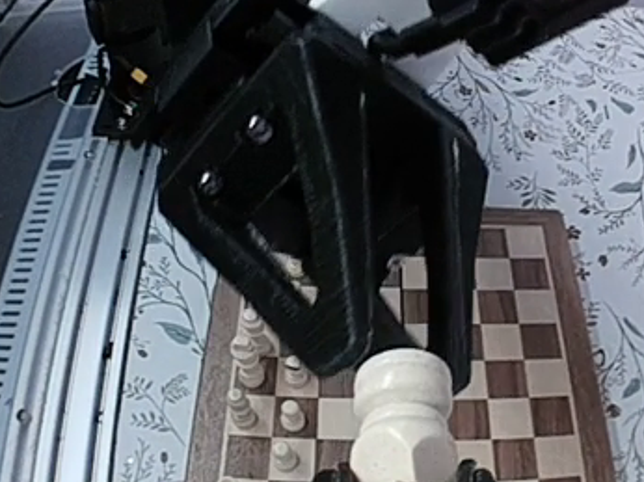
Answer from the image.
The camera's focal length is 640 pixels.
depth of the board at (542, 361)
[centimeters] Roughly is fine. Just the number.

44

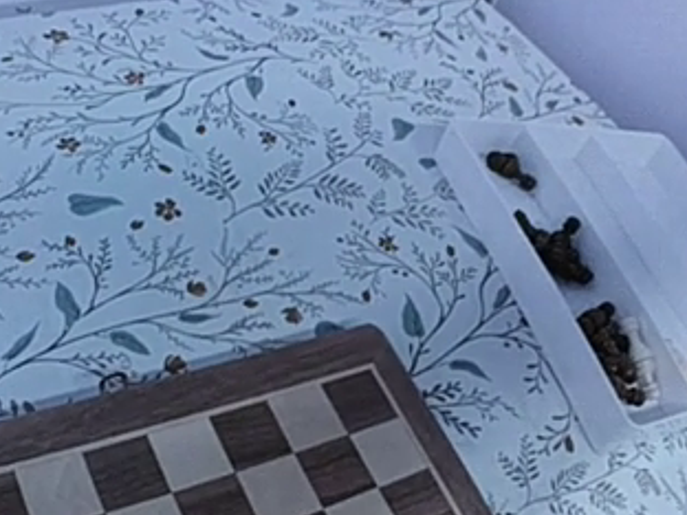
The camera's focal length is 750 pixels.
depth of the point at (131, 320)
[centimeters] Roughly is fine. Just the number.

38

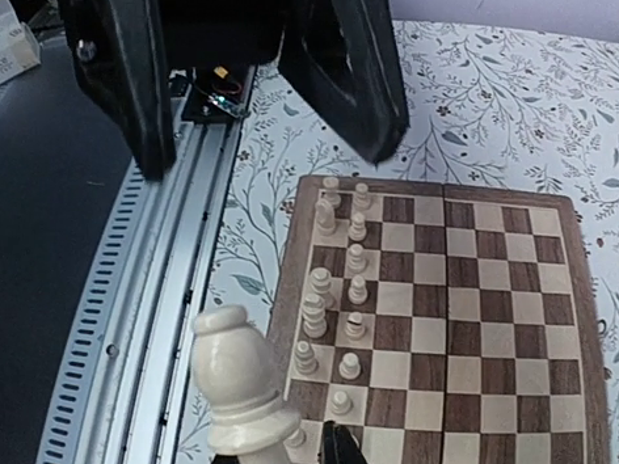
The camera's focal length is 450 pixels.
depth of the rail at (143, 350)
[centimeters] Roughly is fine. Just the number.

37

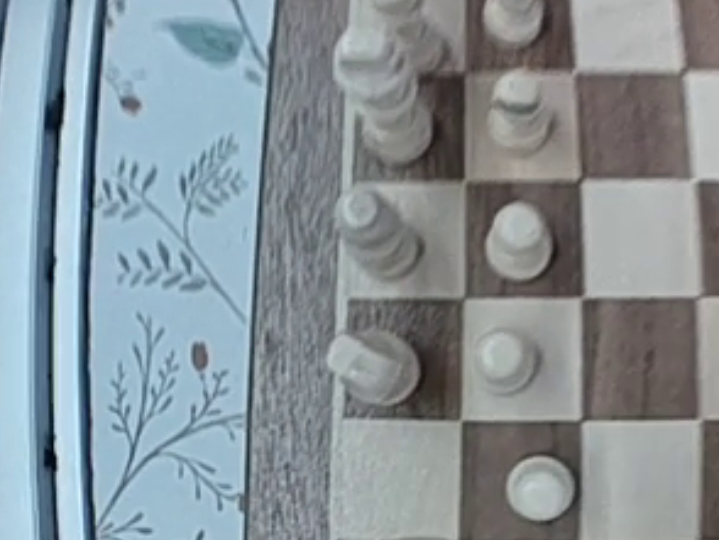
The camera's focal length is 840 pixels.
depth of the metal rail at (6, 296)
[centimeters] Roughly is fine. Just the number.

26

